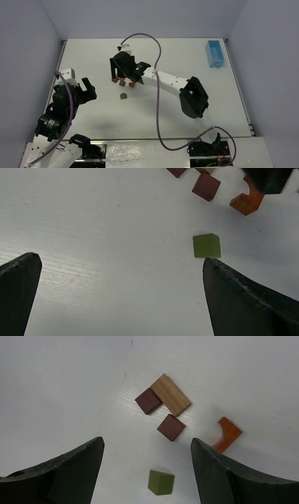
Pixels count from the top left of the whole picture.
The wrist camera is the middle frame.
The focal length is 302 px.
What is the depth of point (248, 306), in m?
0.091
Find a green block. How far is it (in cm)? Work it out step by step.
Location: (206, 246)
Edges: (193, 246), (220, 246)
Span in the image = 220 - 193 = 27 px
Actual span ≈ 3.6 cm
Depth = focal length * actual span / span in the image = 302 * 3.6 / 27 = 40.3 cm
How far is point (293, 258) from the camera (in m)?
0.429
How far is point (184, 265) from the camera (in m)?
0.395
